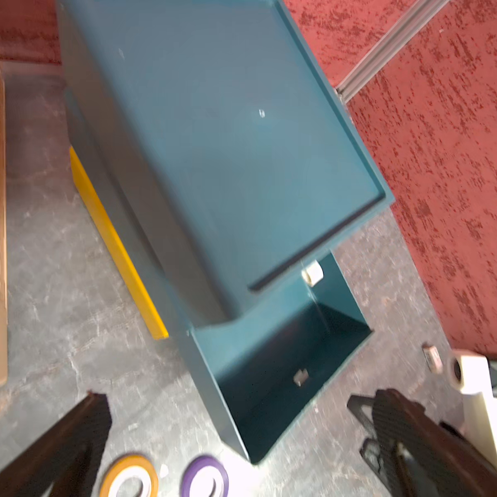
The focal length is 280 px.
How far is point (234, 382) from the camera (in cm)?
28.4
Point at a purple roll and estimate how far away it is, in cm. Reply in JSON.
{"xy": [205, 466], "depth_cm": 31.1}
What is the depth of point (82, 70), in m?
0.171
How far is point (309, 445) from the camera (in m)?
0.385
